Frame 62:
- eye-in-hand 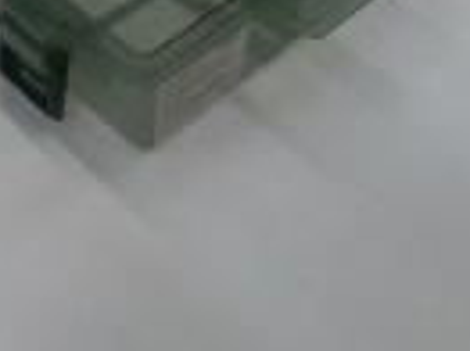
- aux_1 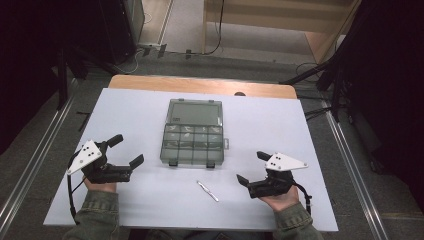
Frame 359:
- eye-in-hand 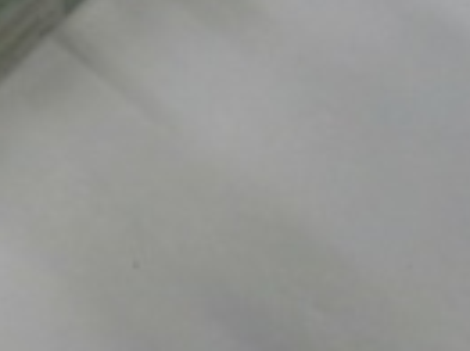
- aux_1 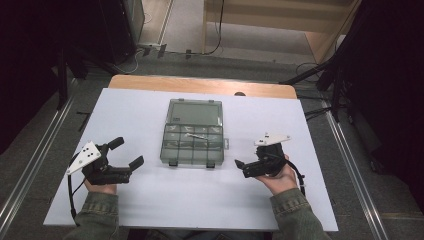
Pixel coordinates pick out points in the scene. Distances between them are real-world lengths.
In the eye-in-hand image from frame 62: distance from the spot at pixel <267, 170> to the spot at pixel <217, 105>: 3 cm
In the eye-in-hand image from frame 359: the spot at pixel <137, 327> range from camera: 17 cm
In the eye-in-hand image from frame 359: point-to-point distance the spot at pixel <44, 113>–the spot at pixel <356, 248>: 8 cm
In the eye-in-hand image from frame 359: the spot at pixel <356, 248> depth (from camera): 18 cm
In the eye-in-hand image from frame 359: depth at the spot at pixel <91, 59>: 19 cm
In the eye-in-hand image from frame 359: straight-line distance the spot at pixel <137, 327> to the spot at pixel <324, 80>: 8 cm
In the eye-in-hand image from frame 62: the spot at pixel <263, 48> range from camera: 23 cm
